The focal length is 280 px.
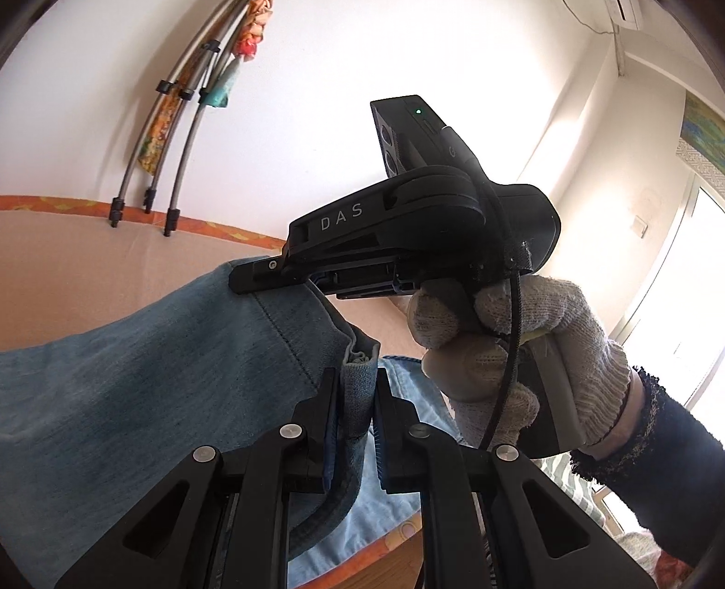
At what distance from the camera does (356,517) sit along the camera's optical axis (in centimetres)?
19.7

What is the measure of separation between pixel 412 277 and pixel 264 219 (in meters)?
0.587

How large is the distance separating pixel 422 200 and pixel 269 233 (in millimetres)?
640

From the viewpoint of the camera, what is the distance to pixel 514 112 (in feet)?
2.686

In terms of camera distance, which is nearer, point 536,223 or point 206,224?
point 536,223

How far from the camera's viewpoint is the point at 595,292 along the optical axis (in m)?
1.119

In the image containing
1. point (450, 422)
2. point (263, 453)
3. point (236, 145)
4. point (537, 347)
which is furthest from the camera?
point (236, 145)

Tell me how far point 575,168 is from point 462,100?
1100mm

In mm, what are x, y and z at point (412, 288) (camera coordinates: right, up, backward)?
(26, 3, -146)

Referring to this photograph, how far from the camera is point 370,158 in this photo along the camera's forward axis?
0.685m

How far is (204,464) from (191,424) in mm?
95

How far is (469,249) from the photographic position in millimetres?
119

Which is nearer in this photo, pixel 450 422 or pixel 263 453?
pixel 263 453

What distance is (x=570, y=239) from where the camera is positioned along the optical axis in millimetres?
1250

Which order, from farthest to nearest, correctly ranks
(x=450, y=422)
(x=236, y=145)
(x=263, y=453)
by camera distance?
(x=236, y=145) > (x=450, y=422) > (x=263, y=453)

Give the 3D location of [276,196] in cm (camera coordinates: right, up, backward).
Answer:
(-20.0, 23.2, -61.8)

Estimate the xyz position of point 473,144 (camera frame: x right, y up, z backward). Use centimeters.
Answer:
(38.7, 52.2, -83.4)

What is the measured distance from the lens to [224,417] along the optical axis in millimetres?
139

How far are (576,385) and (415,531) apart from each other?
0.792 feet

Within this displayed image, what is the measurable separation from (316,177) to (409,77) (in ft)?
1.203

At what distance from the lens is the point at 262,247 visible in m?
0.599

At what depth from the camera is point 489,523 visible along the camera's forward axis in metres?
0.051

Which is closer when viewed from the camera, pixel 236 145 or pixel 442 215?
pixel 442 215
